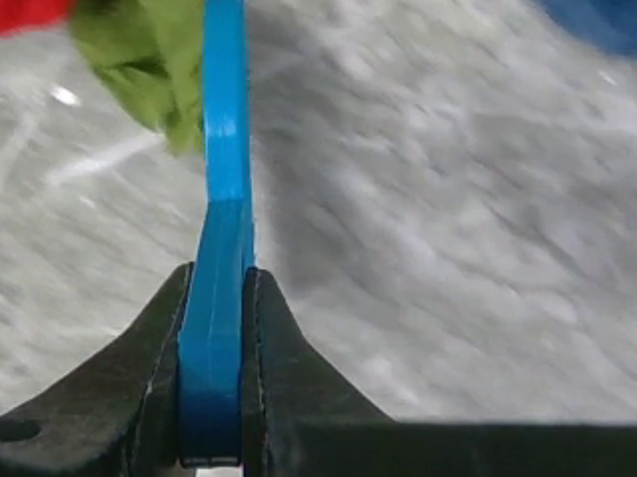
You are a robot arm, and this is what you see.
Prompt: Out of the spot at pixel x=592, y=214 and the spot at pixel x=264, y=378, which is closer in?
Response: The spot at pixel x=264, y=378.

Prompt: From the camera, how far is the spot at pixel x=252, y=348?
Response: 3.9 inches.

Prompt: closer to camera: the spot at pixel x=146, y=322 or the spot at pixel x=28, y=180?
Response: The spot at pixel x=146, y=322.

